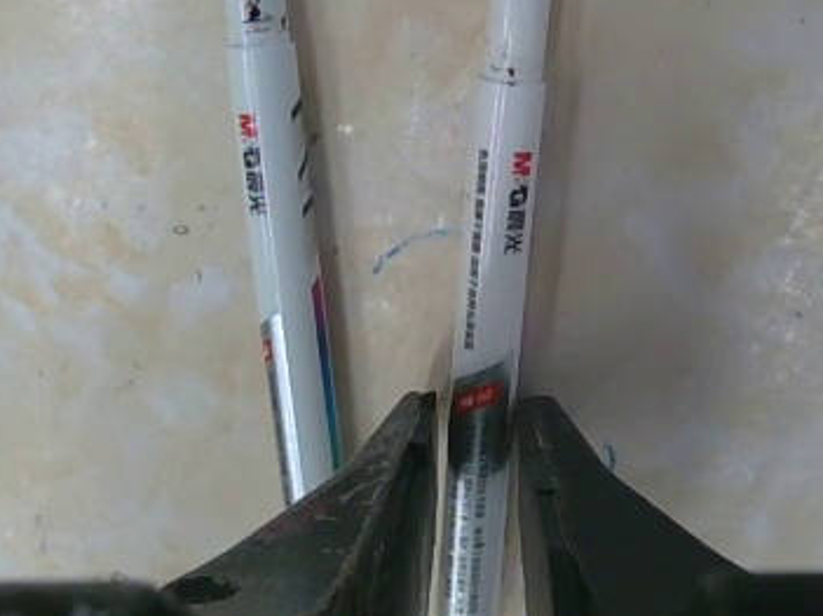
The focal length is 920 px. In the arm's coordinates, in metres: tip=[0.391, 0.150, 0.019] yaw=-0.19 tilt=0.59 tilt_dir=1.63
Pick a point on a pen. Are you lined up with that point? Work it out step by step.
Pen: pixel (509, 134)
Spot straight below the gripper: (480, 406)
Error right in the image ≈ 0.005 m
Error up in the image ≈ 0.045 m
Image right, in the arm's axes = (cos(yaw), sin(yaw)) = (cos(-0.19), sin(-0.19)) = (0.982, -0.189)
Image up, in the arm's axes = (-sin(yaw), cos(yaw)) = (0.189, 0.982)
Move = error right × image right + error up × image up = 0.005 × (0.982, -0.189) + 0.045 × (0.189, 0.982) = (0.013, 0.043) m
Target = tip + move = (0.391, 0.150) + (0.013, 0.043) = (0.404, 0.193) m
Distance to move = √(0.013² + 0.043²) = 0.045 m
Lined up (within 0.02 m)? 0.045 ≥ 0.02, so no
